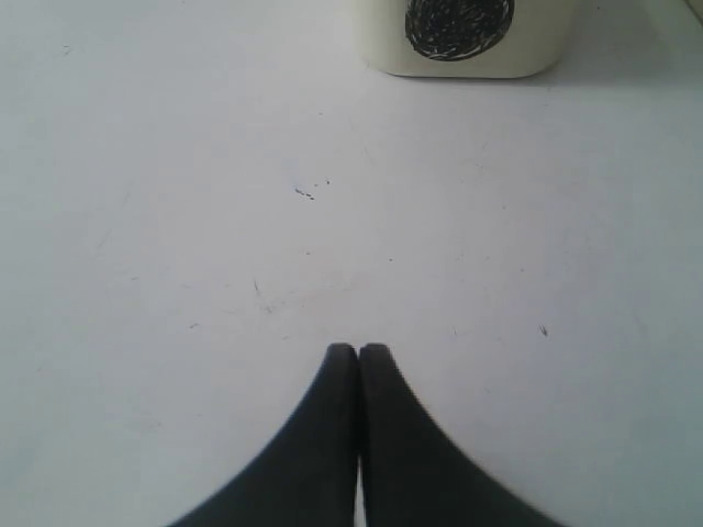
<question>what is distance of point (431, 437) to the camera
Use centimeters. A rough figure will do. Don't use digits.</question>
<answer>eight centimetres</answer>
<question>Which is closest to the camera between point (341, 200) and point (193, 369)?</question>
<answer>point (193, 369)</answer>
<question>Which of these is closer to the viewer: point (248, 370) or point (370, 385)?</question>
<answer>point (370, 385)</answer>
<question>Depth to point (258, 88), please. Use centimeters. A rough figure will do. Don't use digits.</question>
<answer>thirty-five centimetres</answer>
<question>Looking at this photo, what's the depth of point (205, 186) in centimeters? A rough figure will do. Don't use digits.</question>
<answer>twenty-nine centimetres</answer>
